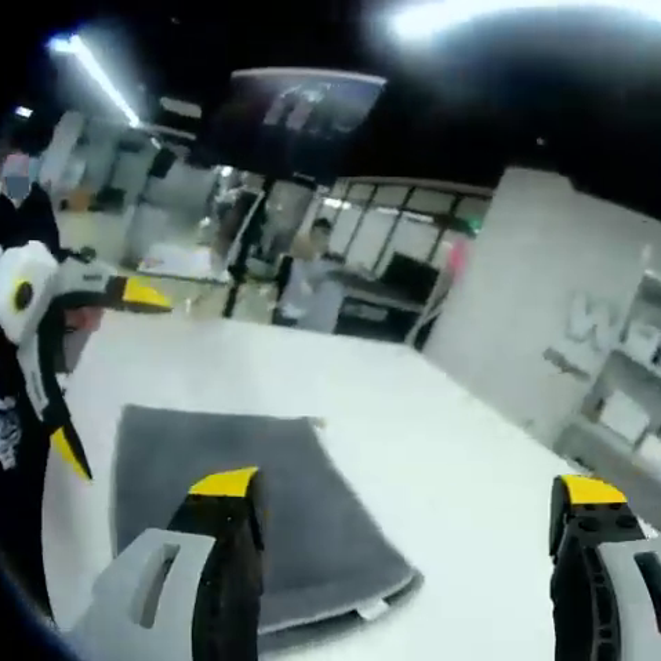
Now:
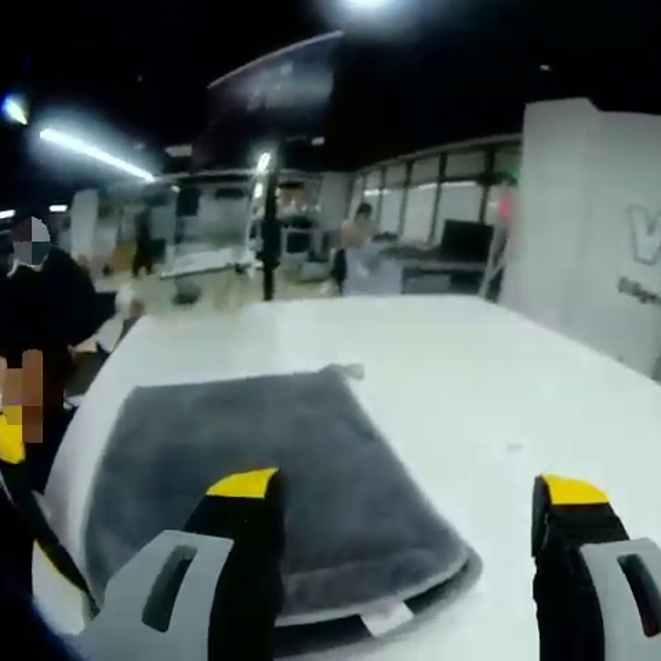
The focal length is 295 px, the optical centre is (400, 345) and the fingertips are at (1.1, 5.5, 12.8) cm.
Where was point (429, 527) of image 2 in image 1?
[383, 554]
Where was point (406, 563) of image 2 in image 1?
[365, 578]
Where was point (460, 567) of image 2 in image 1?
[407, 582]
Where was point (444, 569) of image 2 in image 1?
[395, 583]
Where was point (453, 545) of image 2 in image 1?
[401, 567]
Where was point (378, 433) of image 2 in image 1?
[341, 476]
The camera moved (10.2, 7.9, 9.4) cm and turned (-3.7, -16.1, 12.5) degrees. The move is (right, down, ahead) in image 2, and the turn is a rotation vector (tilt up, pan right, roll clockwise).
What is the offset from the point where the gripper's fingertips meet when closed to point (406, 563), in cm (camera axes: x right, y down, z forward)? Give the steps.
Match in image 1: (365, 578)
Lens distortion: too large to triangulate
Depth by eye ≈ 16.6 cm
Right of the camera ≈ 0.4 cm
Down from the camera ≈ 15.4 cm
From the fingertips = (right, down, depth) − fingertips = (0.4, 15.4, 16.6) − (1.1, 5.5, 12.8) = (-0.7, 9.9, 3.8) cm
Between the fingers? no
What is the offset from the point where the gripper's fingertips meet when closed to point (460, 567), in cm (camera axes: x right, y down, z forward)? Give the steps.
Match in image 1: (407, 582)
Lens distortion: too large to triangulate
Depth by eye ≈ 16.2 cm
Right of the camera ≈ 4.2 cm
Down from the camera ≈ 15.8 cm
From the fingertips = (right, down, depth) − fingertips = (4.2, 15.8, 16.2) − (1.1, 5.5, 12.8) = (3.1, 10.3, 3.4) cm
Between the fingers? no
